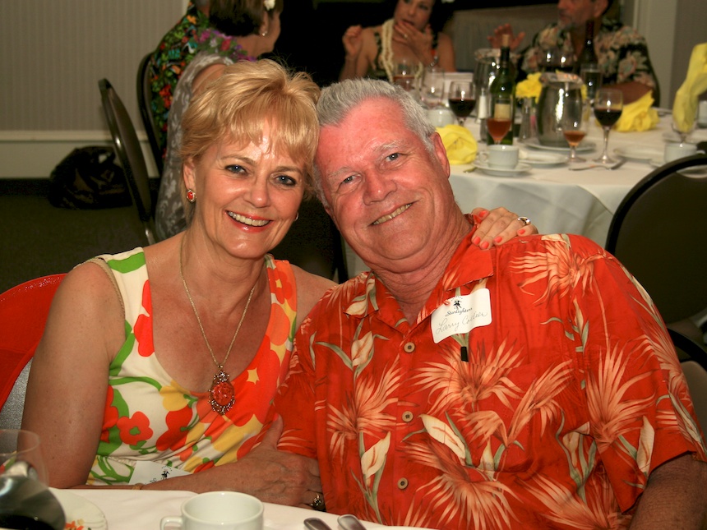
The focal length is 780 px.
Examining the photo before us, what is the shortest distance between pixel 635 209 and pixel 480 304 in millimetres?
1325

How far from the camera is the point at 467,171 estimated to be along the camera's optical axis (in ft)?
9.62

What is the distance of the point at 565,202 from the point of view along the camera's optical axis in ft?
9.11

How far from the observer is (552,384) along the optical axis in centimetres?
141

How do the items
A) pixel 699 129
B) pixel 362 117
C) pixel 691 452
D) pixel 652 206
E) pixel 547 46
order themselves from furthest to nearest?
1. pixel 547 46
2. pixel 699 129
3. pixel 652 206
4. pixel 362 117
5. pixel 691 452

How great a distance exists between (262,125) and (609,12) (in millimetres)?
7044

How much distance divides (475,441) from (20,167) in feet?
22.3

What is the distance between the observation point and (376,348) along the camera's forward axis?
5.26ft

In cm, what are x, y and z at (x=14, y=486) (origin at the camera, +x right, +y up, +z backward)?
(-35, -23, -81)

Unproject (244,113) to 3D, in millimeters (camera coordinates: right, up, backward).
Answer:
(-233, 323, -1672)

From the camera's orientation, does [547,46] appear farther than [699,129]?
Yes

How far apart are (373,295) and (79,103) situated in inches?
245

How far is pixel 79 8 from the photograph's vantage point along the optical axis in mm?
6920

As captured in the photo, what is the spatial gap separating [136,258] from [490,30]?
749 cm

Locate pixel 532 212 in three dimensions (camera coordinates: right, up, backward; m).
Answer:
(0.64, 0.19, -2.80)

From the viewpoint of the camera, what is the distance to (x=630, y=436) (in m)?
1.32

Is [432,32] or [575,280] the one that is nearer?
[575,280]

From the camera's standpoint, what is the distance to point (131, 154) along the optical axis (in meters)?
3.29

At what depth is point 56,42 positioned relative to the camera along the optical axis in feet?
23.0

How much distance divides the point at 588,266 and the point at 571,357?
6.7 inches

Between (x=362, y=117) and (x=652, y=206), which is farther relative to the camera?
(x=652, y=206)

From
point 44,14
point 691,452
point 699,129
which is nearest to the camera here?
point 691,452

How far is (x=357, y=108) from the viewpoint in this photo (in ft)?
5.40
